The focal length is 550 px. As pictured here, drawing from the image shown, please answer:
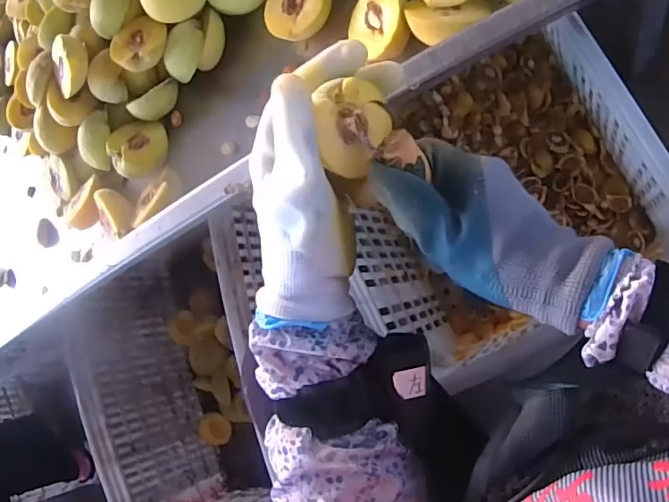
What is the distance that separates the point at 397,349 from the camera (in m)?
0.347

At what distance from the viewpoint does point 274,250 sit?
319 mm

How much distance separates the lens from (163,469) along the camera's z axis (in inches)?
33.11

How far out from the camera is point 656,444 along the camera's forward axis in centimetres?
30.5

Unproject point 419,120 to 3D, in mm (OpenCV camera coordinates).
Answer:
(106, -164, 672)

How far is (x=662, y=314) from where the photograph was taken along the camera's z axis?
0.246 m

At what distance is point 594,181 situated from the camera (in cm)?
65.1

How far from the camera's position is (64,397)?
1.141 metres

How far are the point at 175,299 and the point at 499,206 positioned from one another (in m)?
0.779

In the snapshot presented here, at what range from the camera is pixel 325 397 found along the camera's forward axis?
33.1cm

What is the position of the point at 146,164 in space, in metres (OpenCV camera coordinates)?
(-0.181, -0.075, 0.499)

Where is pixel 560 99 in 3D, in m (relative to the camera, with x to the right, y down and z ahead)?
(0.285, -0.191, 0.637)

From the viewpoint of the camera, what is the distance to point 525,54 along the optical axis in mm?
628
